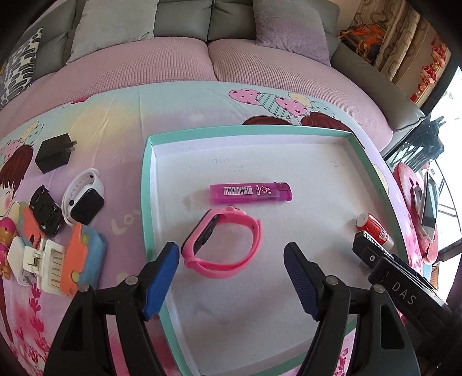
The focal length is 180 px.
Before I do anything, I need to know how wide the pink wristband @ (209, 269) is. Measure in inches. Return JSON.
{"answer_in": 2.0}
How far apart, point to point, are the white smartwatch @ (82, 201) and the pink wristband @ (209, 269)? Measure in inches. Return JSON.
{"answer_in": 5.1}
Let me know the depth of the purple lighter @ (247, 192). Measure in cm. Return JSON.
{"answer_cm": 16.3}
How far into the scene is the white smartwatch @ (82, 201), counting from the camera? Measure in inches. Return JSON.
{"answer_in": 4.7}
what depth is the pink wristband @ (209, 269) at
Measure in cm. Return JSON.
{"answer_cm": 12.5}
